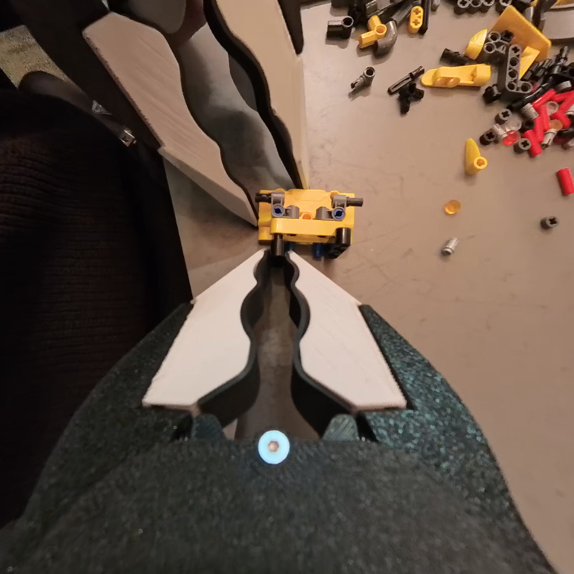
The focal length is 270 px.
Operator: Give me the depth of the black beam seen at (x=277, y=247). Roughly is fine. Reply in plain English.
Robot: The camera is 14 cm from the black beam seen at (x=277, y=247).
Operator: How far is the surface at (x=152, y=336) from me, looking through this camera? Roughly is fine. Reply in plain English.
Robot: It's roughly 8 cm from the lens.
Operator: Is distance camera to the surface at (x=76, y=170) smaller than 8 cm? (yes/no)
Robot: no
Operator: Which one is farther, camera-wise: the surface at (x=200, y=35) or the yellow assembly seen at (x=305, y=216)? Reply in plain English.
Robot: Probably the surface at (x=200, y=35).
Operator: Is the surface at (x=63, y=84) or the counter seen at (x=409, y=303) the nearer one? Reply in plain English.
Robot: The closer one is the counter seen at (x=409, y=303).
